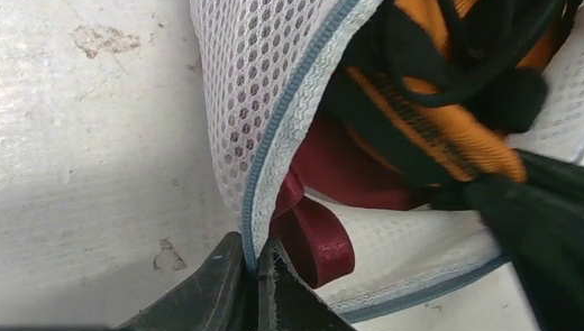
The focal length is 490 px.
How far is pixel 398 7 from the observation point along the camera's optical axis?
12.3cm

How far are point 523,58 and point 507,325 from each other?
20.1 cm

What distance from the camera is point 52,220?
0.501ft

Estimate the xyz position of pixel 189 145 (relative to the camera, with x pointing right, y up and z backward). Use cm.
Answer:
(-3.9, 0.7, -18.2)

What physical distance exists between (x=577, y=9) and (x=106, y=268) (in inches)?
7.25

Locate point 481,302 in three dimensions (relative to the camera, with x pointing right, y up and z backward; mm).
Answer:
(113, -82, -291)

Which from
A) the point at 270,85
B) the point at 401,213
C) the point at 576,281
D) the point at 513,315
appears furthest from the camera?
the point at 513,315

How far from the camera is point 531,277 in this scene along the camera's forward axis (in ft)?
0.504

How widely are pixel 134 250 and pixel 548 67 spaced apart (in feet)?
0.520

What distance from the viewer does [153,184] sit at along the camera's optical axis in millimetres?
173

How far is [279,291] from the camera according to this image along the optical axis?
0.095 m

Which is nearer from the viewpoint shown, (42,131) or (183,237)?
(42,131)

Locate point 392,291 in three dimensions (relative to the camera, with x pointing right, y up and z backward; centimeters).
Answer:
(3.3, -4.2, -16.1)

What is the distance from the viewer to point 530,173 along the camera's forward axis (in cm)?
15.8

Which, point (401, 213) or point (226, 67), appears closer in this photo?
point (226, 67)

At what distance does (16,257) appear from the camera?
146 millimetres

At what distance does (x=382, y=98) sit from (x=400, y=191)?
1.71 inches

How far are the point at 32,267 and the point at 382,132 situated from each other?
11.7 cm

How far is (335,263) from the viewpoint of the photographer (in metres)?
0.134

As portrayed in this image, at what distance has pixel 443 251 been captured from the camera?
0.559 feet

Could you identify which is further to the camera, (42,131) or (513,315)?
(513,315)

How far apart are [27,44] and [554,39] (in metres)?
0.176

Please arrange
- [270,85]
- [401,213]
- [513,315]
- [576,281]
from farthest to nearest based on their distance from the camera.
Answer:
[513,315]
[401,213]
[576,281]
[270,85]
